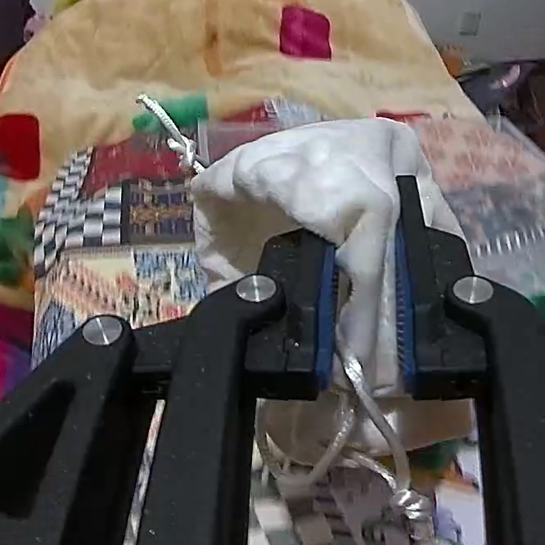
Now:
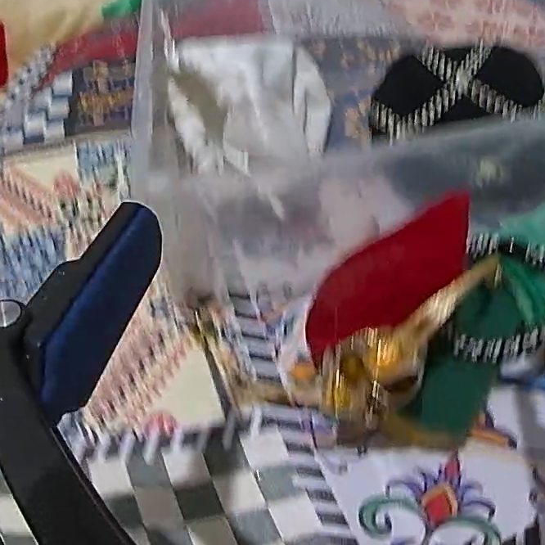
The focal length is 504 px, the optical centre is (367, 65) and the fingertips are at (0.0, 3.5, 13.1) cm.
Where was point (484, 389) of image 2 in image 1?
[455, 448]
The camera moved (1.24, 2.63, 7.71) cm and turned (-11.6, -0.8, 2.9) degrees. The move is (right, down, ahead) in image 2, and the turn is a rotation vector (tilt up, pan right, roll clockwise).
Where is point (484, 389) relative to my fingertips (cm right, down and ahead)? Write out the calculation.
Match in image 1: (455, 448)
Lens distortion: too large to triangulate
Estimated depth ≈ 14.2 cm
Right of the camera ≈ 4.0 cm
Down from the camera ≈ 11.0 cm
From the fingertips = (right, down, depth) - fingertips = (4.0, 11.0, 14.2) - (0.0, 3.5, 13.1) = (4.0, 7.5, 1.1) cm
Would the fingertips close on that exact spot? no
